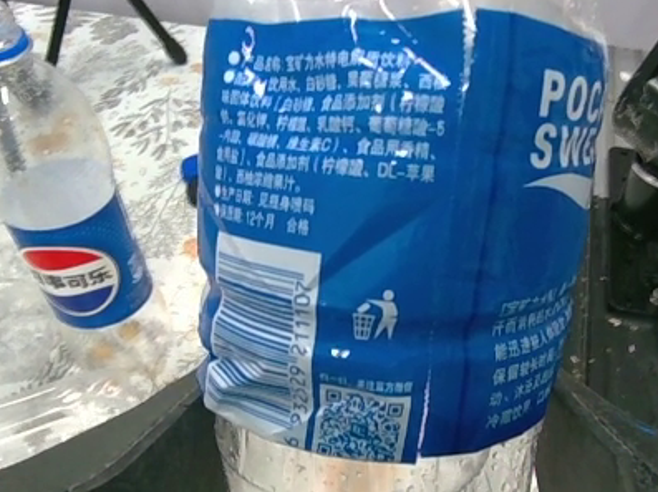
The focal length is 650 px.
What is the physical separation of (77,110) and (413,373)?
276 millimetres

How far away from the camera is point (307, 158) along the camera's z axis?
0.089 metres

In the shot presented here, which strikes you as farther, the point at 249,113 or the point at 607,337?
the point at 607,337

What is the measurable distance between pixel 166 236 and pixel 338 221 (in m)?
0.458

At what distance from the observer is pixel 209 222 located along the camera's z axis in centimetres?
10.2

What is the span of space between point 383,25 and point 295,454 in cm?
6.2

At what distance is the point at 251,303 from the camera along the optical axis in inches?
3.81

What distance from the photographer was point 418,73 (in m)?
0.083

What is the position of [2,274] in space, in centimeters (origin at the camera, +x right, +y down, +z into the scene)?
(-24.2, 2.2, 50.6)

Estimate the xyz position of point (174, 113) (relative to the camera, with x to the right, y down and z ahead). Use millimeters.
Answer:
(-147, -127, 654)

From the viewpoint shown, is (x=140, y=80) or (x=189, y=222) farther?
(x=140, y=80)

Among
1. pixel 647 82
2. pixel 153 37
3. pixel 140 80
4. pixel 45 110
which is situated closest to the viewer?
pixel 45 110

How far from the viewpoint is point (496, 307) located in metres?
0.091

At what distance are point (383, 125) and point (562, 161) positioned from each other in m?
0.027

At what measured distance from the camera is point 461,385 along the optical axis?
91mm

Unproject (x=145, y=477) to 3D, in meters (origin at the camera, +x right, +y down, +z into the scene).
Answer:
(-0.023, 0.030, 0.083)

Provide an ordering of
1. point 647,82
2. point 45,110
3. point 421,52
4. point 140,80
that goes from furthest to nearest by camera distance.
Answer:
point 140,80, point 647,82, point 45,110, point 421,52

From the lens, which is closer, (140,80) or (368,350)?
(368,350)

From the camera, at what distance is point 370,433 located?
0.092 meters

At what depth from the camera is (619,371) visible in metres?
0.416

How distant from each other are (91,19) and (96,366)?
526 mm

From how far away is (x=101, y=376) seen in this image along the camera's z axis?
43.2 centimetres

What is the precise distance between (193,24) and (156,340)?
0.524m
